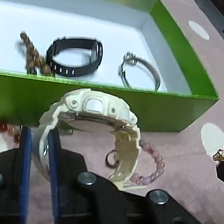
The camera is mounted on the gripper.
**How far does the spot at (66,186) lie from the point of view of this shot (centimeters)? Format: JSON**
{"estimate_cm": 8.1}

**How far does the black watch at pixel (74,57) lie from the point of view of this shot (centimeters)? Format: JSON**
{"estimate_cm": 28.8}

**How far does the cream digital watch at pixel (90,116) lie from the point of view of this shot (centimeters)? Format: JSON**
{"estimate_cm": 12.5}

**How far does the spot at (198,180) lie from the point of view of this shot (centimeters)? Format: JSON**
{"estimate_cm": 27.9}

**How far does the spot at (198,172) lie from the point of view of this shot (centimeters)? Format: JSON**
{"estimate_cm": 28.7}

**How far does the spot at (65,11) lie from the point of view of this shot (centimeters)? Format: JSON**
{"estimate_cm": 33.0}

